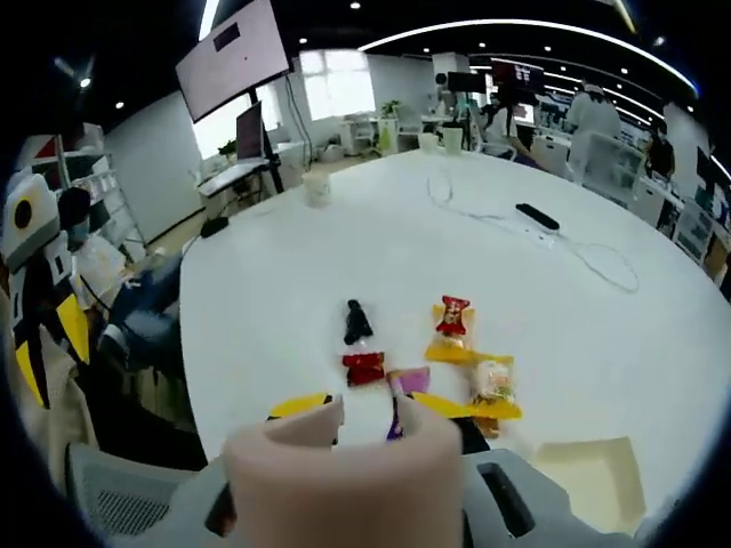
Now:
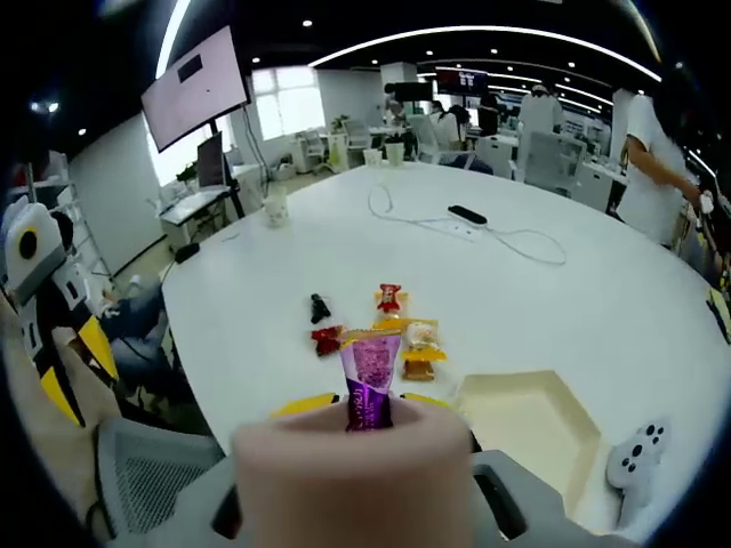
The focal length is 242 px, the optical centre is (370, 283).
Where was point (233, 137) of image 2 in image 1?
[279, 115]
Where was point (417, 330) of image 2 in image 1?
[491, 375]
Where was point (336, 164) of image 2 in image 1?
[385, 149]
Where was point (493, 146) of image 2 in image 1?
[549, 146]
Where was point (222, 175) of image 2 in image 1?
[260, 146]
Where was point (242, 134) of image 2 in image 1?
[287, 111]
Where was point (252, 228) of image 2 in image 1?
[290, 205]
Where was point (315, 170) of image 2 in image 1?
[364, 154]
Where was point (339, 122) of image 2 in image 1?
[390, 107]
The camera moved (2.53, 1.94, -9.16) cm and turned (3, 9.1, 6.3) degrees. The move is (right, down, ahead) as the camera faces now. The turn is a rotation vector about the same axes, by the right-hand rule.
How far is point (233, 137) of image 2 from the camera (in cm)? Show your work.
Same point in image 1: (279, 115)
Lens distortion: too large to triangulate
Depth ≈ 342.7 cm
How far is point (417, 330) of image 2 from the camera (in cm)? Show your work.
Same point in image 1: (491, 375)
Lens distortion: too large to triangulate
Depth ≈ 27.3 cm
